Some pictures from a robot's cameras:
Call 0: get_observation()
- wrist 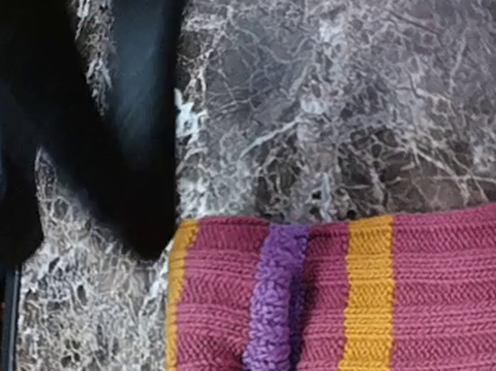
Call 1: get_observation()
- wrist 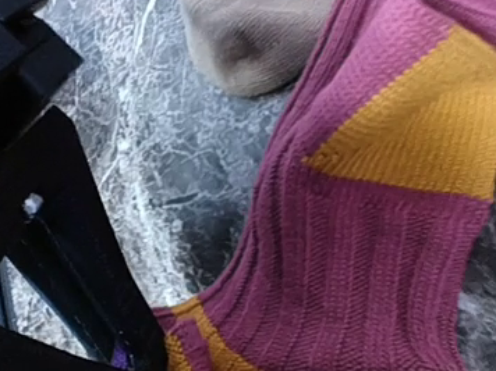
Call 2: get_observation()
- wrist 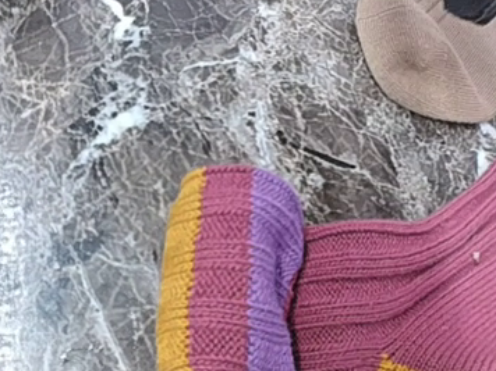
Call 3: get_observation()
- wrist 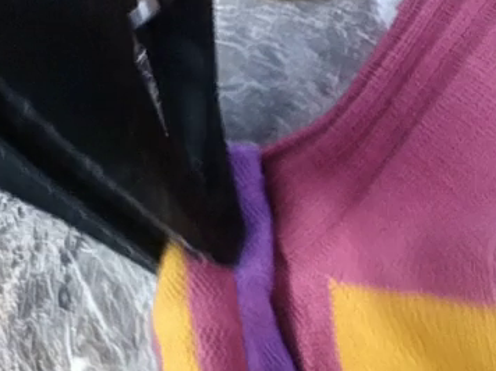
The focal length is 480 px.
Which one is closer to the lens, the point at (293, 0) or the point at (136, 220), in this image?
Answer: The point at (136, 220).
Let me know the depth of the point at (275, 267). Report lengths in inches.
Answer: Approximately 4.4 inches.
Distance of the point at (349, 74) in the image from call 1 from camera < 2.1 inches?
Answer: No.
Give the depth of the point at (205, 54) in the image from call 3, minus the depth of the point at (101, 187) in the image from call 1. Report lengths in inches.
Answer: -4.0 inches.
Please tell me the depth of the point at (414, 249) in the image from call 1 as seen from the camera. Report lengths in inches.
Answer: Approximately 4.0 inches.
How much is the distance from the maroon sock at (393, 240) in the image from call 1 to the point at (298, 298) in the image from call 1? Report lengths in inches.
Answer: Approximately 1.0 inches.
